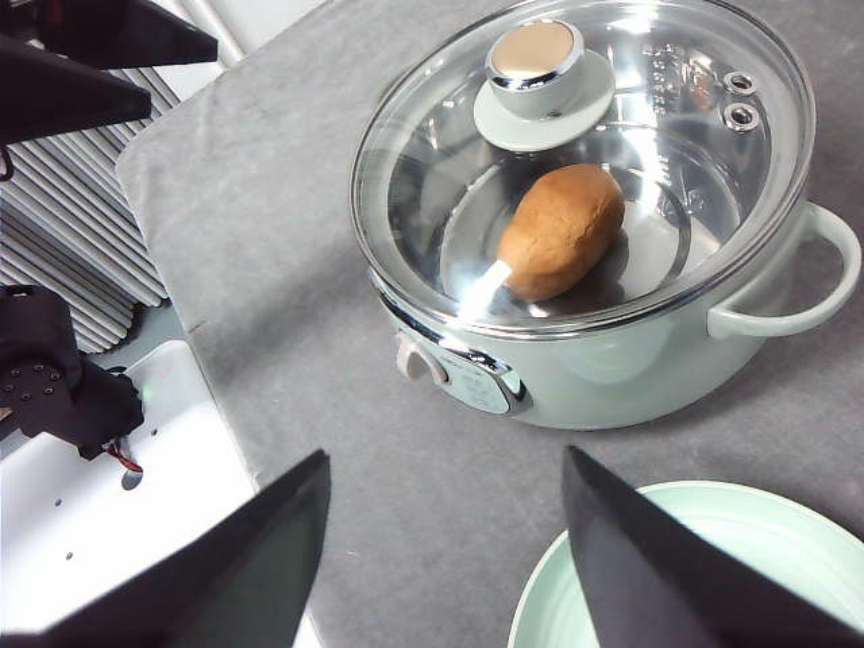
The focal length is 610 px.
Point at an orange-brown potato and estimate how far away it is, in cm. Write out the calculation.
Location: (562, 231)
Edges: (511, 289), (608, 173)
Size in pixels = sqrt((608 - 511)^2 + (289 - 173)^2) = 151 px
True size ≈ 8.8 cm
Depth = focal length * true size / size in pixels = 610 * 8.8 / 151 = 35.5 cm
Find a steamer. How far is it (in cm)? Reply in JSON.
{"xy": [608, 378], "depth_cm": 29.9}
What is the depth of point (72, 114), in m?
0.216
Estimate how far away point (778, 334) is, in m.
0.261
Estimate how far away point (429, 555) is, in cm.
37.8
